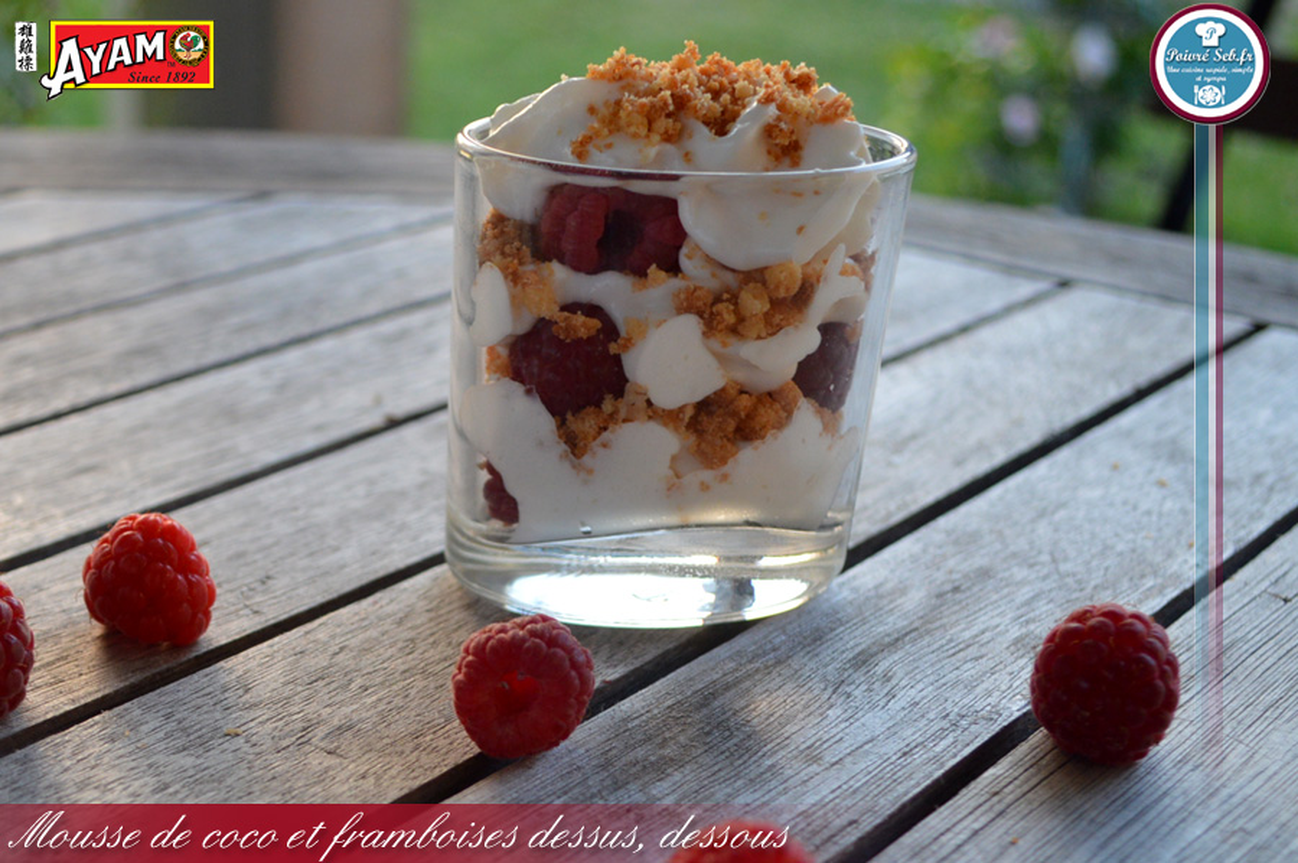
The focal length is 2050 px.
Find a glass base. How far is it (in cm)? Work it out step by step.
Position in the image: (651, 575)
Edge pixels: (455, 575), (841, 569)
Apparent size = √((841 − 455)² + (575 − 569)²) = 386 px
Physical size ≈ 6.2 cm
Depth = focal length × physical size ÷ apparent size = 2050 × 6.2 ÷ 386 = 32.9 cm
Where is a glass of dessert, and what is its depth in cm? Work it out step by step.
Position in the image: (668, 338)
Edge pixels: (607, 624), (720, 57)
Apparent size = √((720 − 607)² + (624 − 57)²) = 578 px
Physical size ≈ 8.9 cm
Depth = focal length × physical size ÷ apparent size = 2050 × 8.9 ÷ 578 = 31.6 cm
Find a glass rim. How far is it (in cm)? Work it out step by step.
Position in the image: (638, 173)
Edge pixels: (460, 152), (910, 165)
Apparent size = √((910 − 460)² + (165 − 152)²) = 450 px
Physical size ≈ 7.0 cm
Depth = focal length × physical size ÷ apparent size = 2050 × 7.0 ÷ 450 = 31.9 cm
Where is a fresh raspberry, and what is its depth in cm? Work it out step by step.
Position in the image: (1106, 684)
Edge pixels: (1105, 603), (1106, 762)
Apparent size = √((1106 − 1105)² + (762 − 603)²) = 159 px
Physical size ≈ 2.3 cm
Depth = focal length × physical size ÷ apparent size = 2050 × 2.3 ÷ 159 = 29.7 cm
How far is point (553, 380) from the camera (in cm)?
31.4
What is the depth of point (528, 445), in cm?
32.2
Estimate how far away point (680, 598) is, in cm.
33.0
